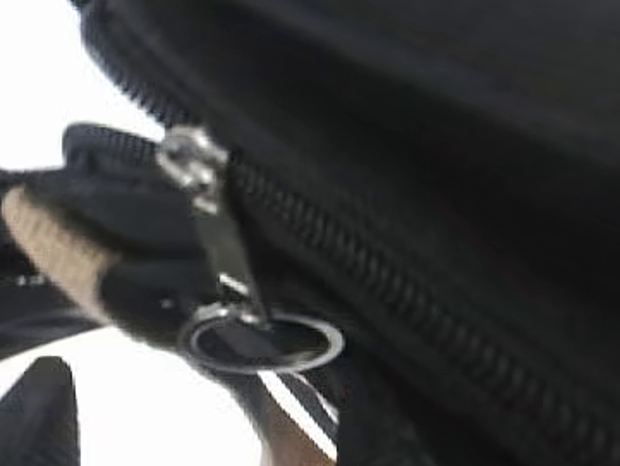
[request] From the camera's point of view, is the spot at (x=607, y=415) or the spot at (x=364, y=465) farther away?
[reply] The spot at (x=364, y=465).
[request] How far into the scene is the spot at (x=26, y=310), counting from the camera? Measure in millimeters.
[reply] 178 mm.
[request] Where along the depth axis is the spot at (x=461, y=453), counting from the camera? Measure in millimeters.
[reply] 92 mm.
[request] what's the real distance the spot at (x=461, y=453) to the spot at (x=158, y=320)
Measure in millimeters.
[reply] 46 mm.
